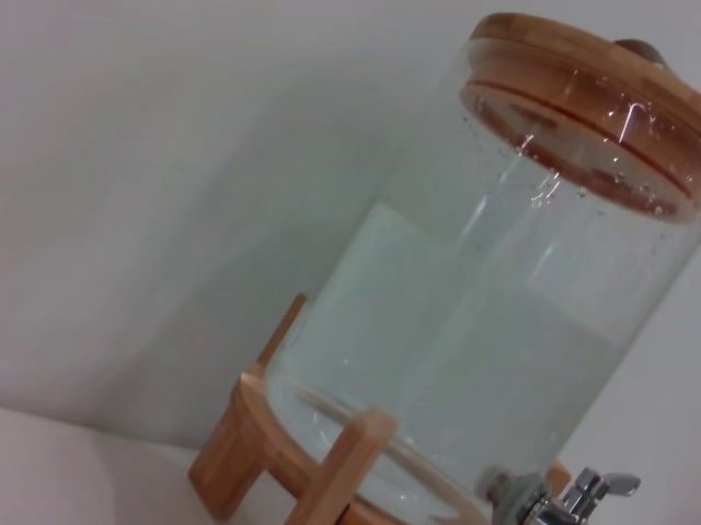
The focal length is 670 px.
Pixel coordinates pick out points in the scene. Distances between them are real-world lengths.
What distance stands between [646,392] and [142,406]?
0.50m

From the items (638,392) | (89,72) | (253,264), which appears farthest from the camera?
(638,392)

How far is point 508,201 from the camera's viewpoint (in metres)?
0.28

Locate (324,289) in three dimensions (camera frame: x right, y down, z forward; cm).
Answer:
(-0.9, 1.2, 33.0)

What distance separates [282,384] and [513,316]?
0.394 ft

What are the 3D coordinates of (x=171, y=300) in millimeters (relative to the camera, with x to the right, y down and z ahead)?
(-104, 21, 404)

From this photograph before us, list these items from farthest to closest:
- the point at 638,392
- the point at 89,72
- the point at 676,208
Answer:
the point at 638,392 → the point at 89,72 → the point at 676,208

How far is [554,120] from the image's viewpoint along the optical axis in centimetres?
28.9

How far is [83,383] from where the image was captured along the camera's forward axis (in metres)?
0.40

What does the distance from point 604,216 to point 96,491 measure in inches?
11.34

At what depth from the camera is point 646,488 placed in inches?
30.24

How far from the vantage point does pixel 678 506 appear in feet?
2.68

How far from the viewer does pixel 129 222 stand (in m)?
0.37

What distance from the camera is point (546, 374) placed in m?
0.29

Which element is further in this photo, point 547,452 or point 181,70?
point 181,70

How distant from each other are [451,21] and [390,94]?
2.32 inches

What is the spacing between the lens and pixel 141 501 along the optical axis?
0.37m

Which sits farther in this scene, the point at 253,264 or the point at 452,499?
the point at 253,264

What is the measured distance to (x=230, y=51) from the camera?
1.176 ft

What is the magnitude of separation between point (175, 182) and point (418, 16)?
17.4 centimetres

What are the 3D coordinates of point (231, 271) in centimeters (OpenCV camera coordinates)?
(-6.9, 0.4, 41.3)

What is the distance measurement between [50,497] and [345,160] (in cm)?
24.6

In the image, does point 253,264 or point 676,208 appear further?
point 253,264
